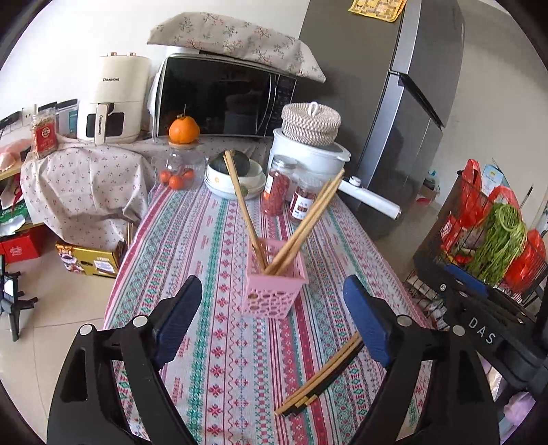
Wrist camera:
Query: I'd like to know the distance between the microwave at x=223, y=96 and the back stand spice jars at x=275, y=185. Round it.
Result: Approx. 13 in
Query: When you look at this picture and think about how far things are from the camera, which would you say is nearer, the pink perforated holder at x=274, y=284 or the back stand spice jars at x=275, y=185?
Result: The pink perforated holder
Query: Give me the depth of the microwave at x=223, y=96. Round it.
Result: Approx. 21 in
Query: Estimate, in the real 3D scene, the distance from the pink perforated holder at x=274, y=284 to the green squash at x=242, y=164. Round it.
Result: Approx. 15 in
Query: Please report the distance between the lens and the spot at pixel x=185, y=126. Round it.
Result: Approx. 18 in
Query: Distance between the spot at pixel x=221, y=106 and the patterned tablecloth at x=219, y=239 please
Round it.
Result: Approx. 16 in
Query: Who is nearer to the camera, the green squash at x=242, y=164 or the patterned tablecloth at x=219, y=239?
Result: The patterned tablecloth
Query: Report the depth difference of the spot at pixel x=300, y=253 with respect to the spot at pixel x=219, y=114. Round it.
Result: Approx. -11 in
